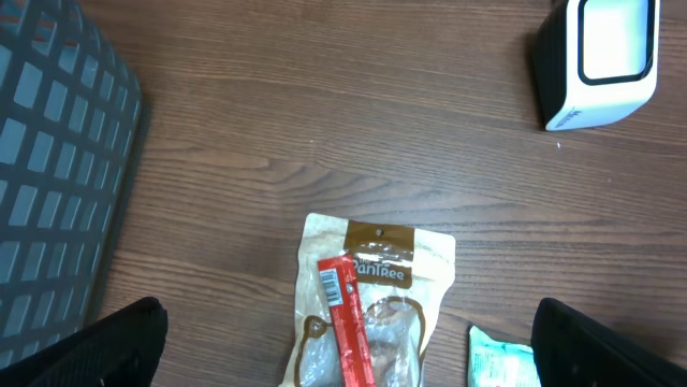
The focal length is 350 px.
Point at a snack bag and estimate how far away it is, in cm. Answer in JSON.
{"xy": [404, 256], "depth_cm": 34.2}
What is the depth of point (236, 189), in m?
0.369
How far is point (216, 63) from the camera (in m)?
0.395
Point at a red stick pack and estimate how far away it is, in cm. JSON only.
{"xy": [337, 277], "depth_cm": 32.3}
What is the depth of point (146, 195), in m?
0.366
